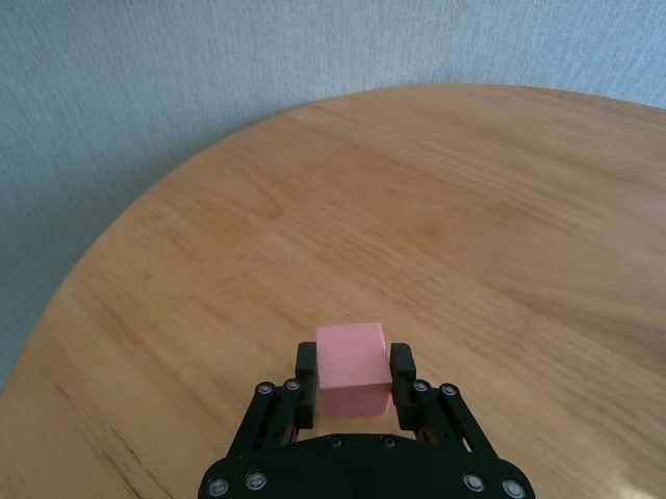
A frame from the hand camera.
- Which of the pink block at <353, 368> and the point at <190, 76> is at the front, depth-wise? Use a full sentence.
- Of the pink block at <353, 368> and the point at <190, 76>, the lower depth value goes to the pink block at <353, 368>.
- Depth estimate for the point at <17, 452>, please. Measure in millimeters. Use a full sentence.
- The camera is separated from the point at <17, 452> by 176 mm.
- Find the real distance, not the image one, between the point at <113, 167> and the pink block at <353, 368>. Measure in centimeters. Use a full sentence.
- Measured in 3D, the distance from the point at <113, 167> to the pink block at <353, 368> is 32.1 cm.
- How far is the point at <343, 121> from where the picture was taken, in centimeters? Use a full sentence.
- From the lens, the point at <343, 121> is about 37.8 cm away.
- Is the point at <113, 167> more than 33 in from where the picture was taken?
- No
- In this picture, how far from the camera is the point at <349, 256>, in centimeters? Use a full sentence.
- The distance between the lens and the point at <349, 256> is 25.7 cm.
